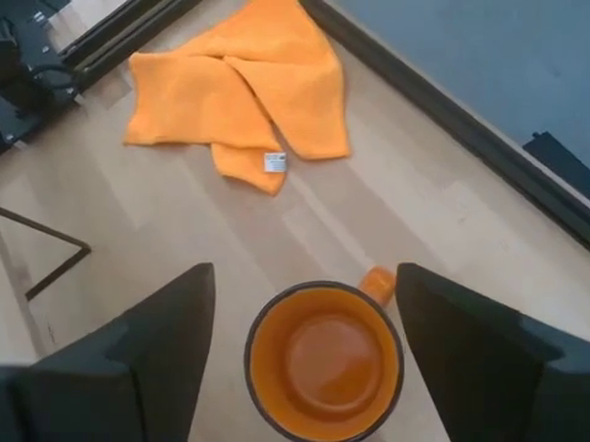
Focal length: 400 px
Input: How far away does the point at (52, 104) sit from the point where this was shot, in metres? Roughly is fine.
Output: 0.53 m
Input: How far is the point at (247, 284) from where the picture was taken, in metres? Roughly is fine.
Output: 0.41 m
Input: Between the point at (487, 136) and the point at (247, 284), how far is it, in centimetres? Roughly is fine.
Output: 28 cm
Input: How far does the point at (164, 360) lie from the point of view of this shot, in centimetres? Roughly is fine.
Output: 7 cm
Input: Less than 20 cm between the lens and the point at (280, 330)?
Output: Nope
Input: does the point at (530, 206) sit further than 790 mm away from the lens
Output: Nope
